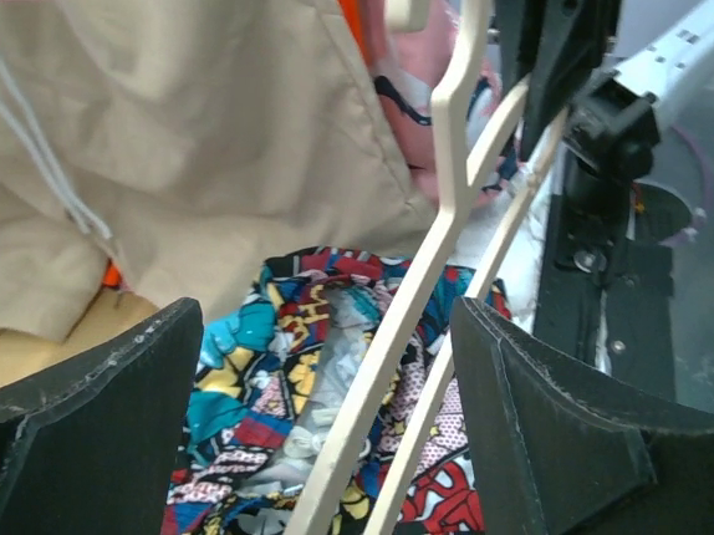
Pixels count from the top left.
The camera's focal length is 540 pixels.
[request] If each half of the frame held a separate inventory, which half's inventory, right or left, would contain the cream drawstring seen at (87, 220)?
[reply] Left
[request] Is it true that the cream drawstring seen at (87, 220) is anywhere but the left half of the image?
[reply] No
